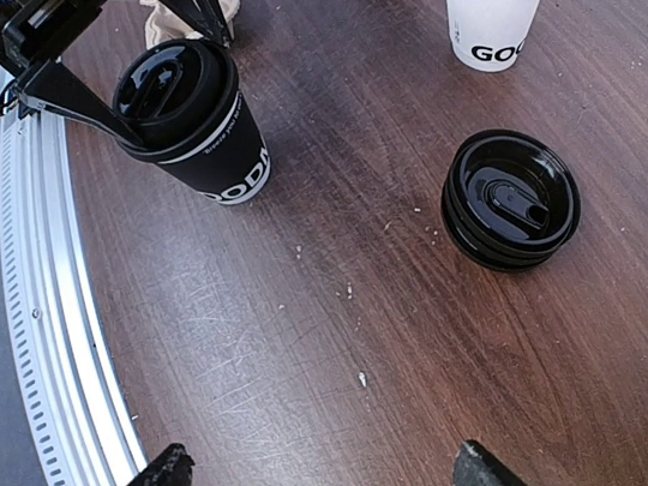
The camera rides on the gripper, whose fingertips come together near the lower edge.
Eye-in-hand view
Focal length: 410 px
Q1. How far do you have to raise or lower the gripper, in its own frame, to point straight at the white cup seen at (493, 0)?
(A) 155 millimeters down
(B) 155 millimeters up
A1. B

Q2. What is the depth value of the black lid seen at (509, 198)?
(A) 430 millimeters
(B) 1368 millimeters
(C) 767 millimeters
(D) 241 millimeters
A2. D

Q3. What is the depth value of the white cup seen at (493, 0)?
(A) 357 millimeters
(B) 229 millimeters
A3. B

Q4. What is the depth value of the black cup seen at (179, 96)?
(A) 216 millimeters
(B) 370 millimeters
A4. A

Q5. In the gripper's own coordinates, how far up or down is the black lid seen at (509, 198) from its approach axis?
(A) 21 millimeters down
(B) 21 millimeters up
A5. B

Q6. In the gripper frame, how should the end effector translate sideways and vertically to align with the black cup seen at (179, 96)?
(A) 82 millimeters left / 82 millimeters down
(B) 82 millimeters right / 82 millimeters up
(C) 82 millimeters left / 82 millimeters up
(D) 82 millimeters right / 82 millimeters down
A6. C

